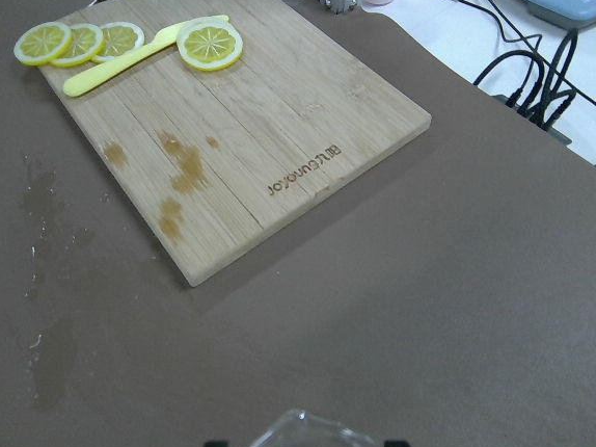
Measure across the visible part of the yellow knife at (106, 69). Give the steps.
Physical size ≈ 12.0 cm
Opposite edges: (65, 92), (178, 31)
Apparent size = √((178 - 65)² + (92 - 31)²) = 128 px
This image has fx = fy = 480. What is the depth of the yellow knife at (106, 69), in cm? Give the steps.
Depth = focal length · physical size / apparent size = 480 · 12.0 / 128 = 45.0 cm
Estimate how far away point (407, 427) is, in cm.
28.8
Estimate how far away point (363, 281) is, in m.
0.340
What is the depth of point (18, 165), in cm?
41.1
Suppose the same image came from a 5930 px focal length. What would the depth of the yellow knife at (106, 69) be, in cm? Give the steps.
Depth = focal length · physical size / apparent size = 5930 · 12.0 / 128 = 555.9 cm
